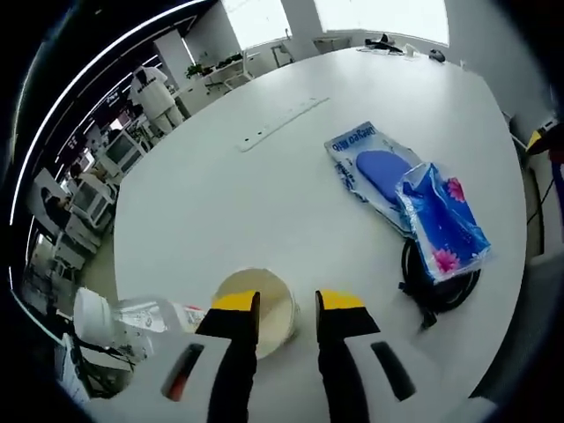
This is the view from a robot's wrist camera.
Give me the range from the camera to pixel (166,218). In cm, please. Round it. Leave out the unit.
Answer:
33
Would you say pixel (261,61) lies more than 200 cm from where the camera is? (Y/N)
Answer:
Y
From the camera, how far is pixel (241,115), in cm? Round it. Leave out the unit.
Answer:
51
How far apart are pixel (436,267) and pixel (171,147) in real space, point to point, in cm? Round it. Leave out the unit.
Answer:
77
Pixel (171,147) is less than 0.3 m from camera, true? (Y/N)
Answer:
N
